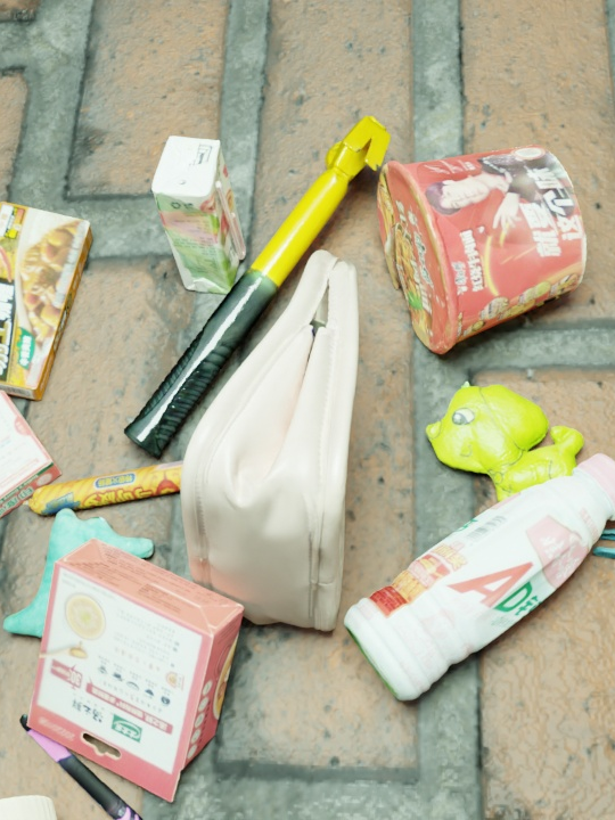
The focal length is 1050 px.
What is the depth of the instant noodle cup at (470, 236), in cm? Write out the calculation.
Edge pixels: (383, 248), (586, 248)
True span: about 14.2 cm
Apparent span = 586 - 383 = 203 px
Distance = focal length * true span / apparent span = 1050 * 14.2 / 203 = 73.4 cm
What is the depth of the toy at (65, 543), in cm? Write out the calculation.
Edge pixels: (97, 517), (38, 638)
True span: about 9.2 cm
Apparent span = sqrt((97 - 38)^2 + (638 - 517)^2) = 135 px
Distance = focal length * true span / apparent span = 1050 * 9.2 / 135 = 71.6 cm
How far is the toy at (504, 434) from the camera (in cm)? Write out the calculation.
Edge pixels: (452, 397), (570, 474)
True span: about 9.6 cm
Apparent span = sqrt((570 - 452)^2 + (474 - 397)^2) = 141 px
Distance = focal length * true span / apparent span = 1050 * 9.6 / 141 = 71.5 cm
